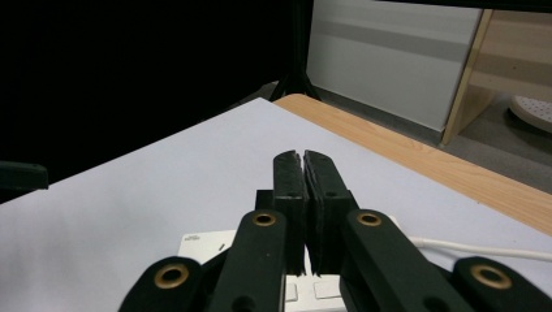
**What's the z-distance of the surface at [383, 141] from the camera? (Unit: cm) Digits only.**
45.6

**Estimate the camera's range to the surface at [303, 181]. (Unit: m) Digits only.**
0.088

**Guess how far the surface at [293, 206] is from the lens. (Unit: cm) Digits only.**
7.8

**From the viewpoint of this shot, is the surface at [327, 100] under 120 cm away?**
no

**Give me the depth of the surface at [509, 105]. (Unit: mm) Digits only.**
1495

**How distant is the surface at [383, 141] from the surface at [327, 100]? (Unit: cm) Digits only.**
135.6

